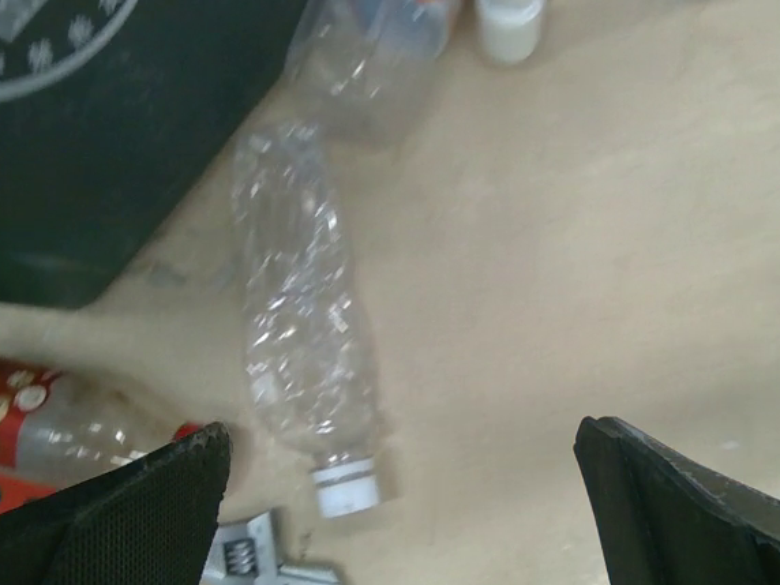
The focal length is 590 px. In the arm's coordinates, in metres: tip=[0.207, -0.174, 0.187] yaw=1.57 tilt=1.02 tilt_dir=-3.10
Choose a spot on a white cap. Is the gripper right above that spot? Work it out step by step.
White cap: pixel (347, 494)
Going straight down, the gripper lands at: (450, 432)
Error right in the image ≈ -0.048 m
Error up in the image ≈ -0.030 m
Image right, in the arm's axes = (cos(yaw), sin(yaw)) = (cos(1.57), sin(1.57)) = (0.001, 1.000)
Image up, in the arm's axes = (-sin(yaw), cos(yaw)) = (-1.000, 0.001)
Move = error right × image right + error up × image up = -0.048 × (0.001, 1.000) + (-0.030) × (-1.000, 0.001) = (0.030, -0.048) m
New position = tip + move = (0.207, -0.174) + (0.030, -0.048) = (0.237, -0.222) m
Distance to move = √(0.030² + (-0.048)²) = 0.057 m
Lined up (within 0.02 m)? 0.057 ≥ 0.02, so no
